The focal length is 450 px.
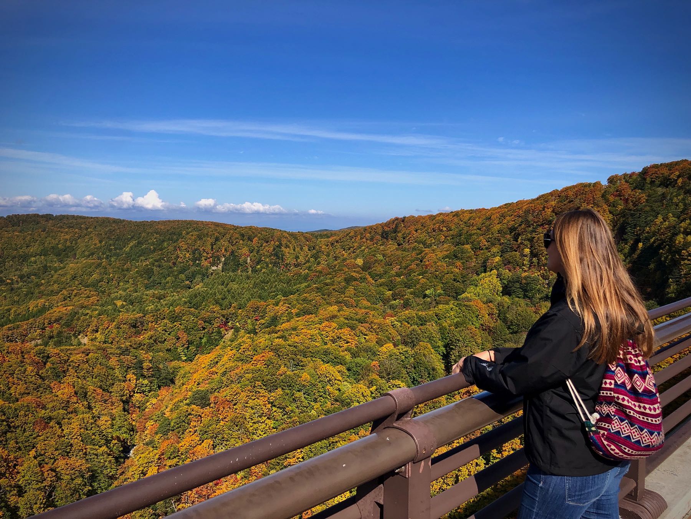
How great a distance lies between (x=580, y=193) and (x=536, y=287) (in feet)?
52.6

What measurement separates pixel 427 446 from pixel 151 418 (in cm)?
4362

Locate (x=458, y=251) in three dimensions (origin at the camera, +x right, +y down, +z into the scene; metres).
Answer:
(16.00, -1.12, 63.78)

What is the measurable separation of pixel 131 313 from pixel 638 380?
6762cm

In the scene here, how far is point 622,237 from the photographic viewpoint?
49812mm

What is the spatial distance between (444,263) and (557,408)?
198 ft

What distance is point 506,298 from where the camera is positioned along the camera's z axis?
166 ft

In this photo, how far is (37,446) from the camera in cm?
3372

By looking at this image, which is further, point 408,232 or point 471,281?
point 408,232

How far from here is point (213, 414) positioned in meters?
29.9

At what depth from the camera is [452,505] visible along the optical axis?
1.58 metres

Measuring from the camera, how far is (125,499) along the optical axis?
859 mm

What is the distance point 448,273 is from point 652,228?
21.9m

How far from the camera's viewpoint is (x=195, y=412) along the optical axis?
3186cm

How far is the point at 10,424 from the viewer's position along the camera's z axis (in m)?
34.5

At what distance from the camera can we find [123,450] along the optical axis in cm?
3919

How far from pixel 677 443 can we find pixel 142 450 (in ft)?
126

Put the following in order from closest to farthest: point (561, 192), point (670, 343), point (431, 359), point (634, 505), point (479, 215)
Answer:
1. point (634, 505)
2. point (670, 343)
3. point (431, 359)
4. point (561, 192)
5. point (479, 215)

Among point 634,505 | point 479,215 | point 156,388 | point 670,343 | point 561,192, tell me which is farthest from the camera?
point 479,215

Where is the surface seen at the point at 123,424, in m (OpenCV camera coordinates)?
(-20.41, 15.13, 41.22)

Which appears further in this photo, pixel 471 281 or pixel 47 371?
pixel 471 281

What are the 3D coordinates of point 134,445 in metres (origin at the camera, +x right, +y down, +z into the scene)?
(-18.60, 16.40, 39.69)

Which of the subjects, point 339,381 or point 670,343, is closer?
point 670,343
